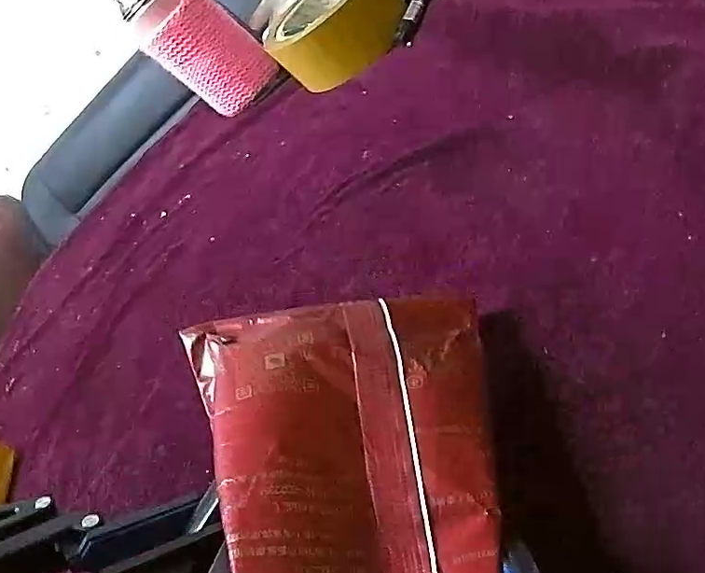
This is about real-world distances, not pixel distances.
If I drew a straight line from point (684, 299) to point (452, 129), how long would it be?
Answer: Going straight from point (684, 299) to point (452, 129) covers 0.157 metres.
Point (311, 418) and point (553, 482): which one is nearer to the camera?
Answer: Between point (311, 418) and point (553, 482), the lens is nearest to point (311, 418).
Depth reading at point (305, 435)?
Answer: The depth of point (305, 435) is 0.110 metres.
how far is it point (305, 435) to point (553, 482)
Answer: Point (305, 435) and point (553, 482) are 0.067 metres apart.
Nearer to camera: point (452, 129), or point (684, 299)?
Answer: Checking point (452, 129) against point (684, 299), the one with less depth is point (684, 299).
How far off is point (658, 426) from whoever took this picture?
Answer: Looking through the camera, point (658, 426) is about 0.123 metres away.
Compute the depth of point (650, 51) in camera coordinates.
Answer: In this image, the depth of point (650, 51) is roughly 0.199 metres.
